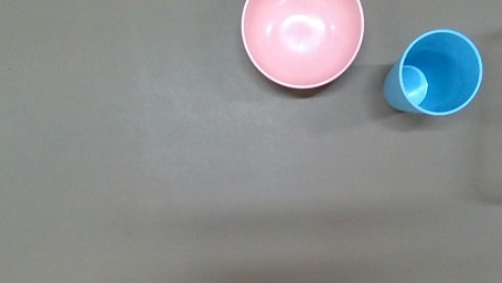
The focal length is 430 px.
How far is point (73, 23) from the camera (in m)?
0.518
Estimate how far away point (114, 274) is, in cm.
55.5
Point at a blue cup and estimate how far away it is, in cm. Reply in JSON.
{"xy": [438, 72], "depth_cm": 48.8}
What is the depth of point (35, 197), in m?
0.545
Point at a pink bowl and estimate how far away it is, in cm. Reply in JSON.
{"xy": [302, 22], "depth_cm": 50.3}
